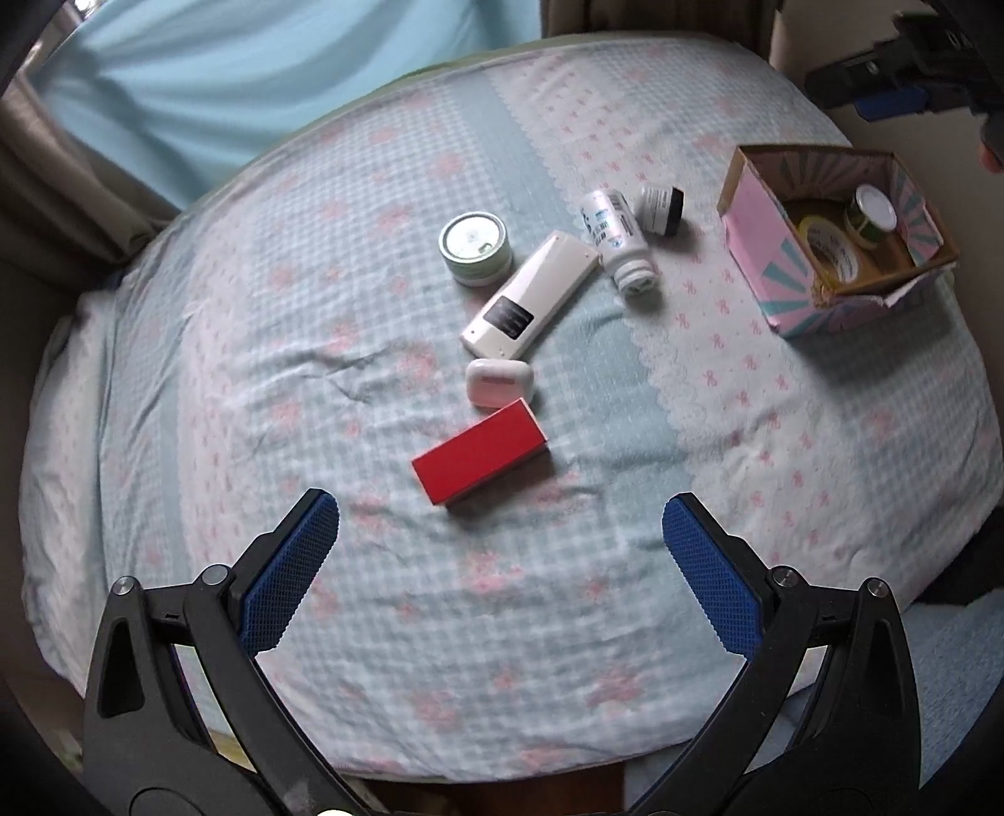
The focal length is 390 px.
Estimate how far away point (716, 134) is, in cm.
39.4
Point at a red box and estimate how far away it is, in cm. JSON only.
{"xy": [503, 440], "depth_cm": 29.9}
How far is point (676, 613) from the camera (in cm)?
25.9
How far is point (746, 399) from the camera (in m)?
0.307
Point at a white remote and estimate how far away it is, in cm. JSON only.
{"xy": [559, 265], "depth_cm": 36.2}
